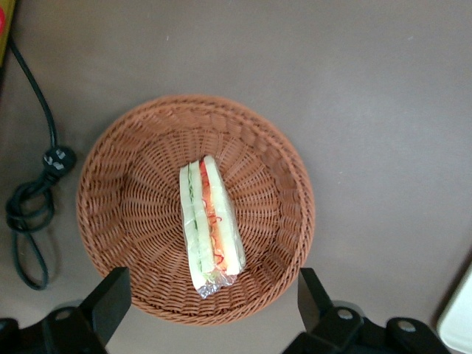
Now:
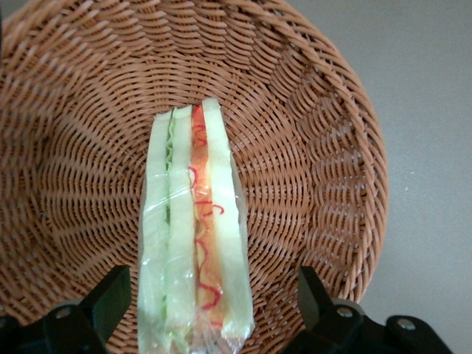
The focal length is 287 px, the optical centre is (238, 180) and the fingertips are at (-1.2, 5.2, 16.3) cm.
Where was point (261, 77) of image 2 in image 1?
[235, 134]
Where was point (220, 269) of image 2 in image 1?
[222, 246]
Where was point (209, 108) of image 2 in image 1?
[208, 163]
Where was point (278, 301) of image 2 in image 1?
[268, 261]
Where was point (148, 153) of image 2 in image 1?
[181, 194]
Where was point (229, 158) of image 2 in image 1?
[222, 190]
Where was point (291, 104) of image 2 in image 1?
[256, 148]
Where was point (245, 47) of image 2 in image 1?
[223, 123]
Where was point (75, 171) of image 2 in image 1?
[140, 204]
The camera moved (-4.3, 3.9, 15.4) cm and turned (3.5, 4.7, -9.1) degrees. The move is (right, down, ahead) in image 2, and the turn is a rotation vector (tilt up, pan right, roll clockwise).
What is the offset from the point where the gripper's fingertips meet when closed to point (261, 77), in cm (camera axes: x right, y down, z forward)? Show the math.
Same point in image 1: (235, 134)
Lens distortion: small
With the camera's turn undone = (235, 134) rotated by (-3.5, -4.7, 9.1) degrees = (218, 150)
Disparity in y = 150 - 77 = 73 px
Pixels from centre = 150 - 180 = -30 px
Depth = (focal length * move down - pixels from centre * move ahead) / disparity = (287 * 3.9 - (-30) * 15.4) / 73 = (1119.3 - (-462)) / 73 = 1581.3 / 73 = 21.7 cm
Right of the camera ~ 1.8 cm
Down from the camera ~ -7.9 cm
From the fingertips = (right, down, depth) - fingertips = (1.8, -7.9, 21.7) - (-1.2, 5.2, 16.3) = (3.0, -13.1, 5.4) cm
Between the fingers? no
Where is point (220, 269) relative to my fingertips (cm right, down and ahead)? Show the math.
Same point in image 1: (222, 246)
Lens distortion: small
With the camera's turn undone = (222, 246) rotated by (-3.5, -4.7, 9.1) degrees = (186, 260)
Disparity in x = 186 - 220 = -34 px
Pixels from centre = 186 - 238 = -52 px
Depth = (focal length * move right - pixels from centre * move ahead) / disparity = (287 * (-4.3) - (-52) * 15.4) / (-34) = (-1234.1 - (-800.8)) / (-34) = -433.3 / (-34) = 12.7 cm
Right of the camera = (x - centre x) * depth / focal length = (220 - 238) * 12.7 / 287 = -0.8 cm
Down from the camera = (y - centre y) * depth / focal length = (269 - 180) * 12.7 / 287 = 3.9 cm
From the fingertips = (right, down, depth) - fingertips = (-0.8, 3.9, 12.7) - (-1.2, 5.2, 16.3) = (0.4, -1.3, -3.6) cm
Between the fingers? no
